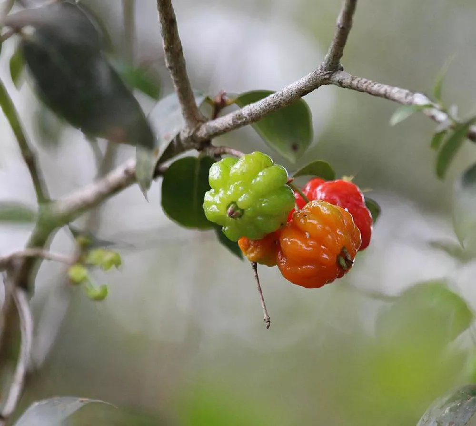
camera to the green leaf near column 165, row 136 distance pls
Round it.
The camera is separated from the green leaf near column 165, row 136 by 8 inches.

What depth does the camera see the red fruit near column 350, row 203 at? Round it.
Measured from the camera, the red fruit near column 350, row 203 is 7 inches away.

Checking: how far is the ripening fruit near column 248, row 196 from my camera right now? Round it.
The depth of the ripening fruit near column 248, row 196 is 6 inches.

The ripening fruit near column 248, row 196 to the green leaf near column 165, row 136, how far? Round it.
Measured point to point, the ripening fruit near column 248, row 196 and the green leaf near column 165, row 136 are 2 inches apart.

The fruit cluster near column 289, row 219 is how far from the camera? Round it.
The z-distance from the camera to the fruit cluster near column 289, row 219 is 7 inches.

